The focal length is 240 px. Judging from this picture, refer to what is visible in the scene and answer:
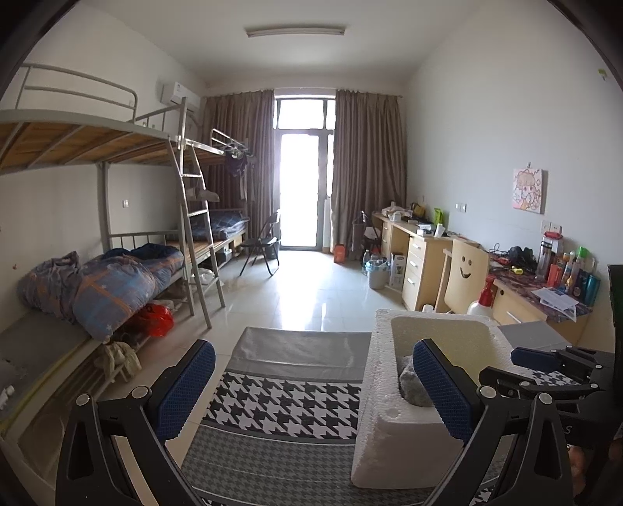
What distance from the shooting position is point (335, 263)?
344.8cm

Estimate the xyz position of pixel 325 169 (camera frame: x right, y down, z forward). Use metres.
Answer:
(0.194, -1.639, 3.613)

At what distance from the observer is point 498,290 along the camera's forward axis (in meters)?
0.889

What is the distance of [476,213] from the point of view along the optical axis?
1.753 meters

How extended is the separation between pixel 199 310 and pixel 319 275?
4.985 feet

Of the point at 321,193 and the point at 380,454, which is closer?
the point at 380,454

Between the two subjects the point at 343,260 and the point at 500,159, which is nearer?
the point at 500,159

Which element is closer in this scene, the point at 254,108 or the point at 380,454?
the point at 380,454

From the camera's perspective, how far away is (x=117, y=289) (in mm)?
850

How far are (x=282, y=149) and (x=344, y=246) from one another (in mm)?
1879

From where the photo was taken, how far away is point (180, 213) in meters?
1.609

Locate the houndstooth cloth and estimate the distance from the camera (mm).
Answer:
(284, 401), 336 mm

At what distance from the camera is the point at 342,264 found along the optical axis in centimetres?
341.5

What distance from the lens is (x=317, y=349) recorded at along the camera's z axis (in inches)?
18.55

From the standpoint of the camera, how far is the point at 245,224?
3.537 meters

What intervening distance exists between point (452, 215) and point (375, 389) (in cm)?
255.6

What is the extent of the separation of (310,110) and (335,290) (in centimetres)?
295.6

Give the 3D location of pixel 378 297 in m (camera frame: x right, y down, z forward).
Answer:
(0.686, 0.279, 2.461)
